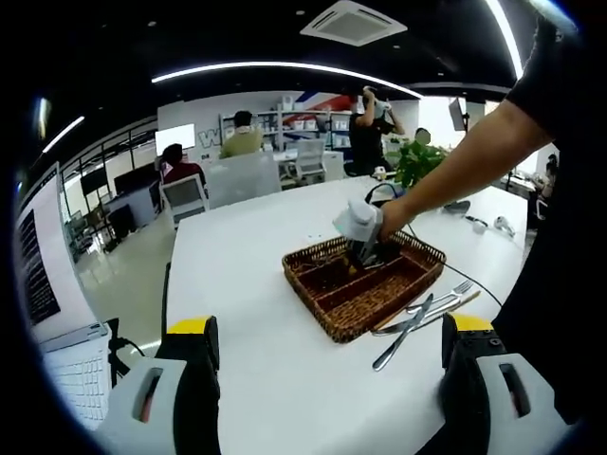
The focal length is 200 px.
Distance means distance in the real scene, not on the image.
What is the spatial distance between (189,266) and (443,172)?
27.35 inches

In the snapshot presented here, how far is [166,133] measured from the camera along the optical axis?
184.0cm

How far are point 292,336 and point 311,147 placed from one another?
2718 mm

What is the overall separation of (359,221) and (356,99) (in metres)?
6.031

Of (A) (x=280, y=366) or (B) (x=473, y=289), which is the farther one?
(B) (x=473, y=289)

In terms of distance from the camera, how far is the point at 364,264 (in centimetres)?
42.8

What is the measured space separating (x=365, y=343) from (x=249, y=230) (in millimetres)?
573

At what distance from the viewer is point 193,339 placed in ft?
0.240

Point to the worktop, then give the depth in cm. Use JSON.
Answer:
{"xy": [247, 284], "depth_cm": 45.7}

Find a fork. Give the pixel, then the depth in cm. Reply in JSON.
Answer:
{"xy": [446, 299], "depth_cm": 37.9}

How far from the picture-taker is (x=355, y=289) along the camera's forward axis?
409 millimetres

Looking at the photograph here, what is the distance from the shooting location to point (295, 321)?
0.362 m

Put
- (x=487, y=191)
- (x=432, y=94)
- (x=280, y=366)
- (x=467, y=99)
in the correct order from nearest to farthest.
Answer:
(x=280, y=366)
(x=487, y=191)
(x=467, y=99)
(x=432, y=94)

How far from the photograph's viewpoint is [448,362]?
0.068m

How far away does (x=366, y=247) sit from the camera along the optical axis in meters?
0.398

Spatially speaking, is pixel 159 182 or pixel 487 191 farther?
pixel 159 182

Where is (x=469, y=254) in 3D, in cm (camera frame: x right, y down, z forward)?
(46.8, 6.7, 51.6)

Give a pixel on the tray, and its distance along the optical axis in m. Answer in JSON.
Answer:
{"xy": [365, 299], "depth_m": 0.406}

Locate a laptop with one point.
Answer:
(57, 341)

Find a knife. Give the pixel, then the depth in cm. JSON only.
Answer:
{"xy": [408, 329], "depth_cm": 32.6}

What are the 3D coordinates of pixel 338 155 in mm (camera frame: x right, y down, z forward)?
(241, -1239, 3017)

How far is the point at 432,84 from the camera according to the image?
3383mm
